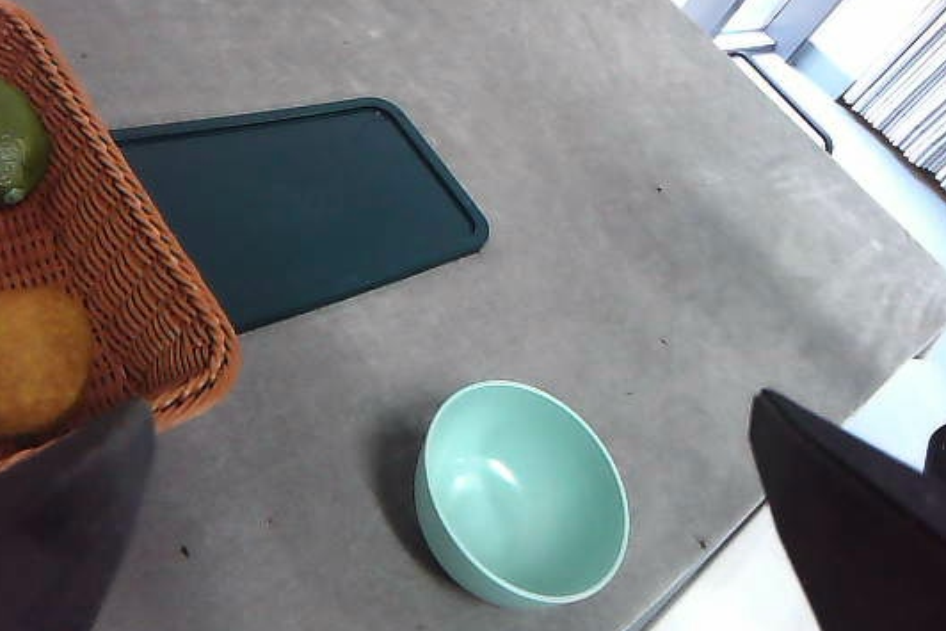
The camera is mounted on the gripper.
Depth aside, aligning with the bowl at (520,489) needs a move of four centimetres right and twenty-four centimetres down.
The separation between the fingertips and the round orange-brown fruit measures thirty centimetres.
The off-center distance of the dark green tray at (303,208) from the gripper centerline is eleven centimetres left.
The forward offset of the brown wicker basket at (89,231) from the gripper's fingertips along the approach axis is thirty centimetres.
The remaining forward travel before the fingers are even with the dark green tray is forty-two centimetres.
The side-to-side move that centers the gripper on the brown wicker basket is twenty centimetres left.
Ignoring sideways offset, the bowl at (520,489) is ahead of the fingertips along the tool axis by twenty-nine centimetres.
